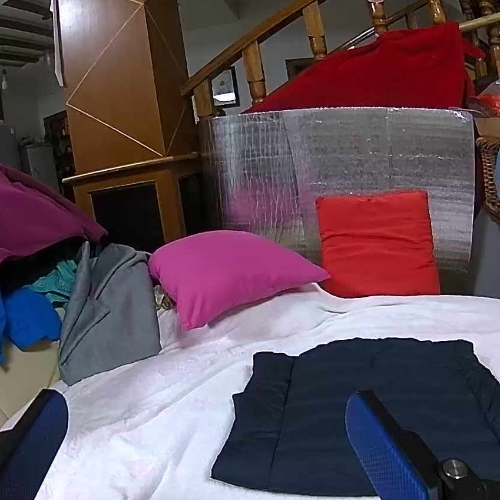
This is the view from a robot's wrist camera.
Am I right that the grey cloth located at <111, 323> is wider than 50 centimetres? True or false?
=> False
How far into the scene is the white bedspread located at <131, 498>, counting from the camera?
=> 47.0 centimetres
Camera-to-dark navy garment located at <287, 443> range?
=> 45.3 centimetres
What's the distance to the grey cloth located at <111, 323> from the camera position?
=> 88.8 centimetres
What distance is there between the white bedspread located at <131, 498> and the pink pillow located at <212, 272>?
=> 53.0 centimetres
